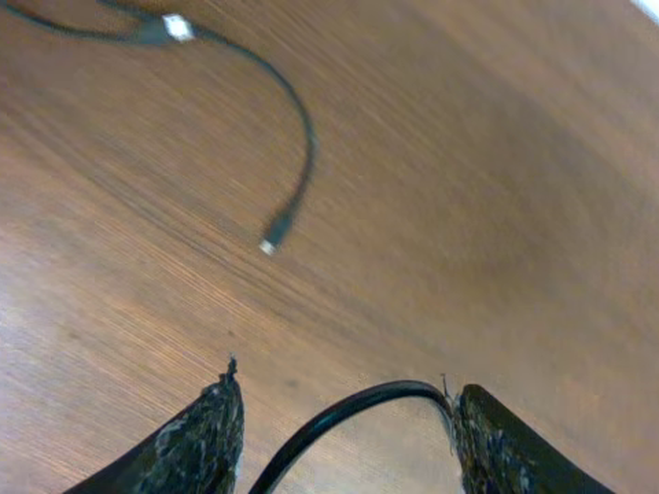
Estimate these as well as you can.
The camera's distance to pixel (151, 26) comes out to 34.1 cm.
The camera's distance to pixel (221, 198) comes out to 34.3 cm.
The camera's distance to pixel (438, 424) comes out to 35.7 cm.
The camera's distance to pixel (525, 65) comes out to 37.9 cm.
The camera's distance to pixel (478, 269) comes out to 36.6 cm.
The camera's distance to pixel (250, 56) comes out to 35.0 cm.
The distance from the camera to pixel (538, 102) is 37.9 cm.
